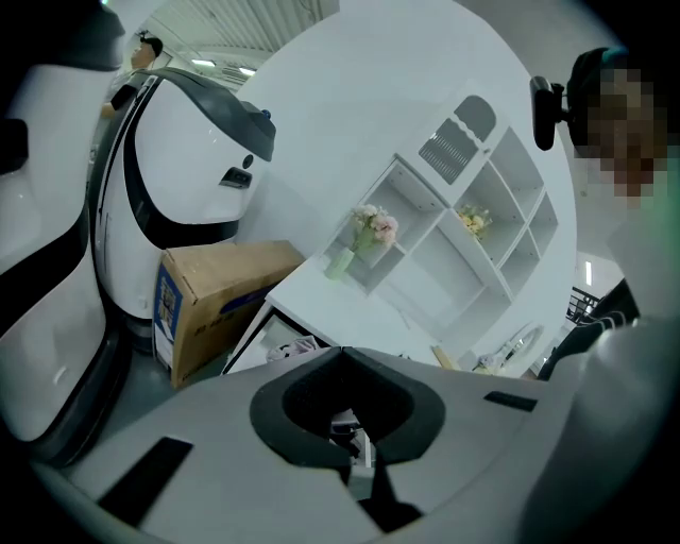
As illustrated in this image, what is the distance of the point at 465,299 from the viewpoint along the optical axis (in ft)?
3.07

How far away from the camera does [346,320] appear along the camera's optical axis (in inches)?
17.14

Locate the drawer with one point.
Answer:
(279,341)

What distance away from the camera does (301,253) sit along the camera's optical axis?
2.903ft

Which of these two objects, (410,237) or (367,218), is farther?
(410,237)

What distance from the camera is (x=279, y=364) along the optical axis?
0.08 meters

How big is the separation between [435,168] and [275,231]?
872 mm

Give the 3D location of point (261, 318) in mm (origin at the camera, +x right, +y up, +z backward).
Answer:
(-185, -111, -347)

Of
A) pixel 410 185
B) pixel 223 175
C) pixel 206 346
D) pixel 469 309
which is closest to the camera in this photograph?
pixel 223 175

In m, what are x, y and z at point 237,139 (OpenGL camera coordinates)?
(-0.316, 0.402, -0.358)

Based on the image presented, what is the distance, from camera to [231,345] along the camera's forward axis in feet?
2.38

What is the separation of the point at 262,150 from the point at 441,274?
112.5 centimetres

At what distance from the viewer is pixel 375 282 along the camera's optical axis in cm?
72.9

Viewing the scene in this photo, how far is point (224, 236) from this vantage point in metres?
0.64

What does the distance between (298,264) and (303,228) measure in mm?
256

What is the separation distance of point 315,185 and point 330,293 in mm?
647

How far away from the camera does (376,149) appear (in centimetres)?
74.9

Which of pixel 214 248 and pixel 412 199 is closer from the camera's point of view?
pixel 214 248
